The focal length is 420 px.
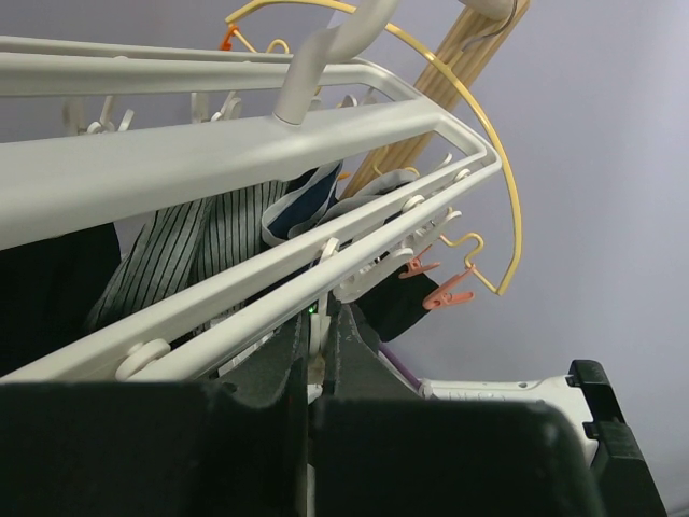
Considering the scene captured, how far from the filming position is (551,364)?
739 mm

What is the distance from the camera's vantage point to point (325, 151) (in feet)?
0.524

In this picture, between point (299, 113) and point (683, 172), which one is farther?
point (683, 172)

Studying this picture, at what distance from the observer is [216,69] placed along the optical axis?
18.1 cm

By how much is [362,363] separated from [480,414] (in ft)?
0.194

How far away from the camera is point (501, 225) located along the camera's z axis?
2.243ft

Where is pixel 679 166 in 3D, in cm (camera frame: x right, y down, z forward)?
(44.0, -12.4, 54.4)

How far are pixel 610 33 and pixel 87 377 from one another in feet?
2.180

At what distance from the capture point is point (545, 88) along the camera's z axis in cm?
58.2

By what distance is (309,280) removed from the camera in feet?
0.371

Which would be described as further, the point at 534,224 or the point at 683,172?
the point at 534,224

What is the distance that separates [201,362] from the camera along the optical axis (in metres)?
0.085

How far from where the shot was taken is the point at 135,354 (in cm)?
8.2

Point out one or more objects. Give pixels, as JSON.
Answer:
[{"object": "hanger", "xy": [215, 162]}]

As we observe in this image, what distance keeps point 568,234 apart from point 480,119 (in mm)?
348

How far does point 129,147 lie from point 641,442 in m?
0.895

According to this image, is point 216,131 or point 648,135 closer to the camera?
point 216,131

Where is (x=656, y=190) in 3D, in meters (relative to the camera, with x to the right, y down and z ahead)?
(0.426, -0.097, 0.567)
